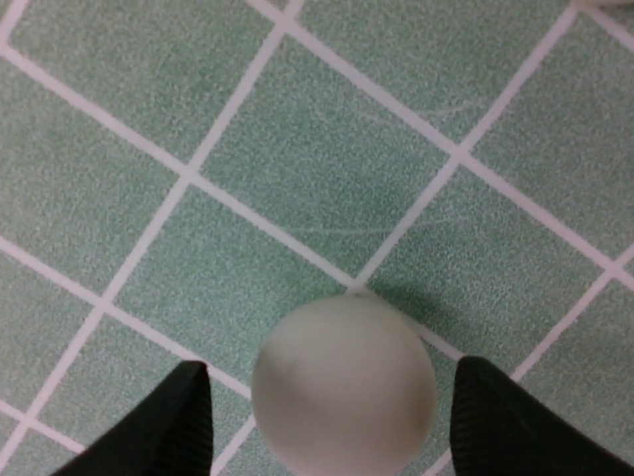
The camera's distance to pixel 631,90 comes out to 5.3 inches.
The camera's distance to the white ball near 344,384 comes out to 4.4 inches.
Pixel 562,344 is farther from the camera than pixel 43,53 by 0.8 inches.
